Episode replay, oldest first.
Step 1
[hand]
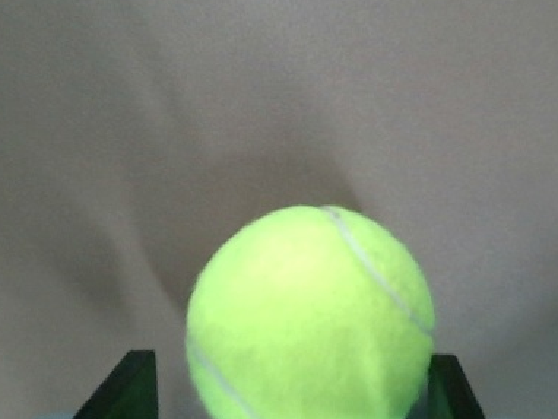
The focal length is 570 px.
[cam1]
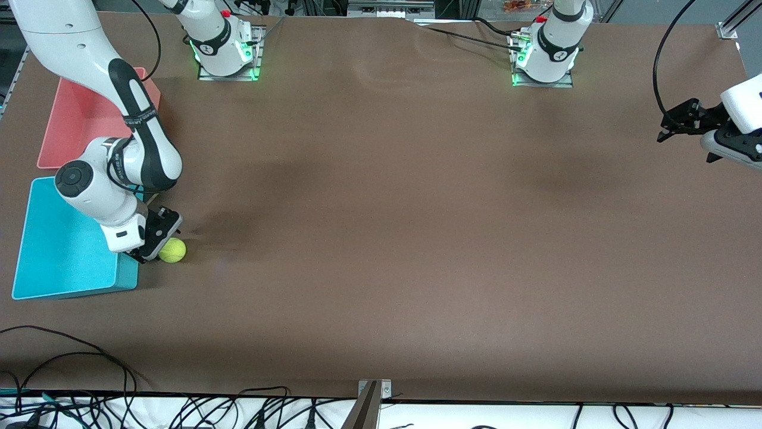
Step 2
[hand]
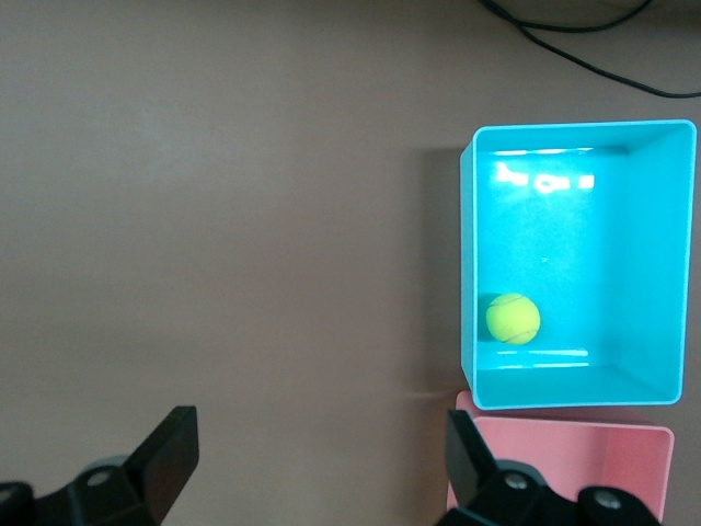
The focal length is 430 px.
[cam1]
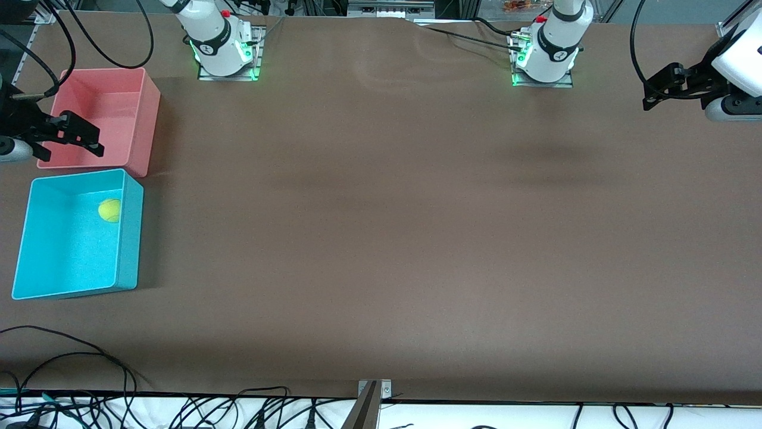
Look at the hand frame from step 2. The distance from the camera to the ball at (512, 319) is 20.8 inches.
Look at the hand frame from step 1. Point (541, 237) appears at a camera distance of 7.3 inches.
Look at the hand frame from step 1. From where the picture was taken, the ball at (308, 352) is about 5.1 inches away.
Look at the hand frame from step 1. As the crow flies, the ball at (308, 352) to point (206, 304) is 1.1 inches.
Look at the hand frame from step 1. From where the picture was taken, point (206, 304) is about 5.4 inches away.
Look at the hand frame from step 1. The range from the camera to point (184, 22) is 6.7 inches.
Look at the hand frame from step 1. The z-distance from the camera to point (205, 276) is 5.7 inches.
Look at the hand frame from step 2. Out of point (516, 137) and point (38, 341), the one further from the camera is point (38, 341).
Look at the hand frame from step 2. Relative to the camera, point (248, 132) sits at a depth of 21.8 inches.
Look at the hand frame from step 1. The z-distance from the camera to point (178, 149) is 6.9 inches.
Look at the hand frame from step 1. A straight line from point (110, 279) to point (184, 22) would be 3.2 inches long.
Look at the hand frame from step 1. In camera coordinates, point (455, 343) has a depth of 7.5 inches.
